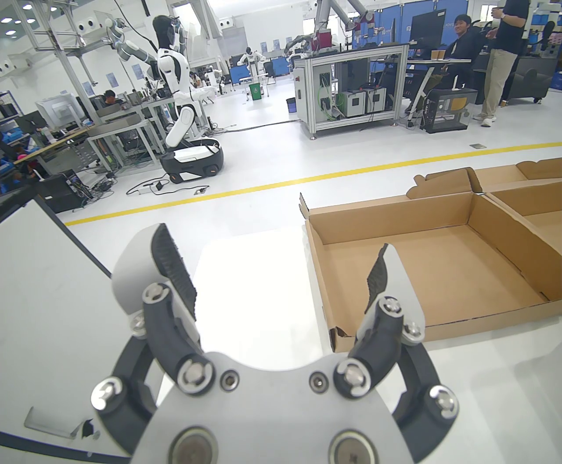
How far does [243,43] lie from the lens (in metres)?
5.814

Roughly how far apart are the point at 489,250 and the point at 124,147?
476.1 cm

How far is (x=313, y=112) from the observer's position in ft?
9.111

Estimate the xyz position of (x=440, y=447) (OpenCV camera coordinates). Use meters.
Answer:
(0.165, 0.211, 0.182)

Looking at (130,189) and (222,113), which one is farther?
(222,113)

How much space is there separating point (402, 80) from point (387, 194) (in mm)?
1944

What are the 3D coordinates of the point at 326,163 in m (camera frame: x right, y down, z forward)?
(0.582, -0.789, 2.312)

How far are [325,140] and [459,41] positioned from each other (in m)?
2.001

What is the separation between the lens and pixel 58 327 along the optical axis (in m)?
0.339

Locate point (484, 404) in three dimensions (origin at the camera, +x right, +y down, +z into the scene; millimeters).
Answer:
(227, 183, 198)

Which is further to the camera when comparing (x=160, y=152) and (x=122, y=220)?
(x=160, y=152)

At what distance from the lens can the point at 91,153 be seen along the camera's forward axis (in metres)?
3.282

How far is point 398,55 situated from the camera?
7.867 feet

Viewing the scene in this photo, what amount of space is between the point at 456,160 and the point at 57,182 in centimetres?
441.5

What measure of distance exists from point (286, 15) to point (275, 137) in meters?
4.493

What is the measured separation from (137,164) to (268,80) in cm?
650.8

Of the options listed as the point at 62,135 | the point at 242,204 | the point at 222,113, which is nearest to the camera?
the point at 242,204

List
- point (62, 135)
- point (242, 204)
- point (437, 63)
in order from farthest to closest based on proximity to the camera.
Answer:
point (62, 135) > point (437, 63) > point (242, 204)

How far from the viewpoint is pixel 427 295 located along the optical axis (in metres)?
0.302

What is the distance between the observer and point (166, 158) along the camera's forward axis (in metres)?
2.378

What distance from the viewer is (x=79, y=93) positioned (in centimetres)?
287.7

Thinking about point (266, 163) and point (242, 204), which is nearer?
point (242, 204)

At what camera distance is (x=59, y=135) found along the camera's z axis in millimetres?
2719
